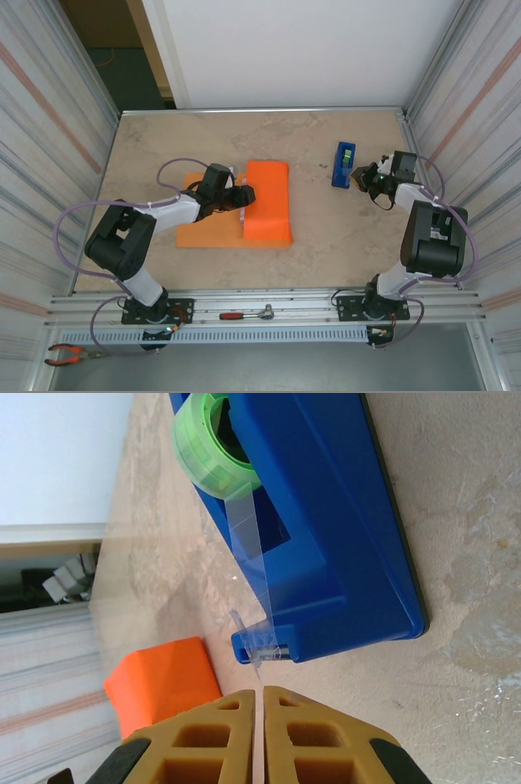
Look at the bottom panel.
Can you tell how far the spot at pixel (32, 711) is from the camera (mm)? 751 mm
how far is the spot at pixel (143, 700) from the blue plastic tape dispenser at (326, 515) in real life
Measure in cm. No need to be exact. 23 cm
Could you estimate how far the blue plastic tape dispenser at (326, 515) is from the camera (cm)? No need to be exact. 11 cm
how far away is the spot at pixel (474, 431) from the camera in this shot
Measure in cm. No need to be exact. 11 cm
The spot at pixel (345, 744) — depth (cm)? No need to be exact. 6 cm
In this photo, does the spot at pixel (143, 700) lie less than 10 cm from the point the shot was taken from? no
